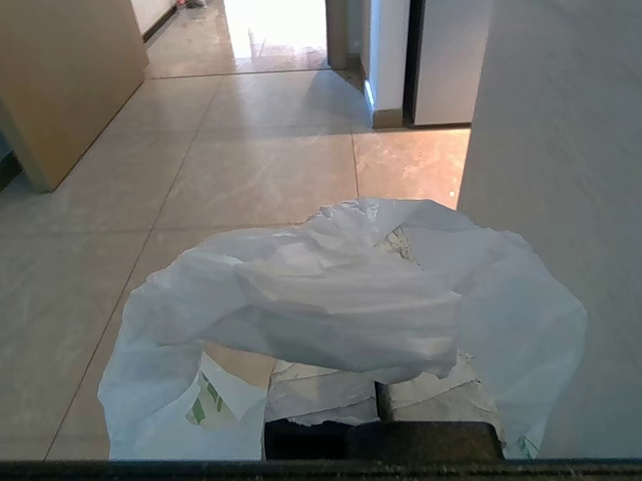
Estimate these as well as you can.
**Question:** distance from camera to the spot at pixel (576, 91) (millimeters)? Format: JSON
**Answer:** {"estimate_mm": 212}

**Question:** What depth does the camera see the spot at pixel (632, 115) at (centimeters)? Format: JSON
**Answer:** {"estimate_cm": 17.3}

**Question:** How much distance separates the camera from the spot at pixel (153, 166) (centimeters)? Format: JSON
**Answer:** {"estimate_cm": 152.3}

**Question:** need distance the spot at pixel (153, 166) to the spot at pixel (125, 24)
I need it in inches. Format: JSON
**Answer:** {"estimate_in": 36.9}

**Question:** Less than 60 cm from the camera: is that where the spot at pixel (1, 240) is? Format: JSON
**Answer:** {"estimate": false}

